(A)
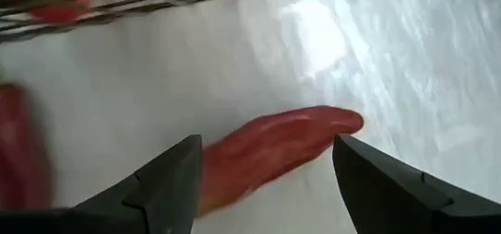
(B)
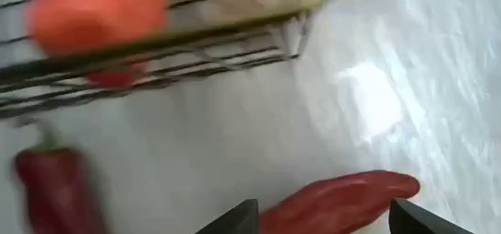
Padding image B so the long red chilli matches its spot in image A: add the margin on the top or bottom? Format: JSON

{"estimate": "bottom"}

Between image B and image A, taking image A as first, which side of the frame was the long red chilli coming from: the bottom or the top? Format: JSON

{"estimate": "the top"}

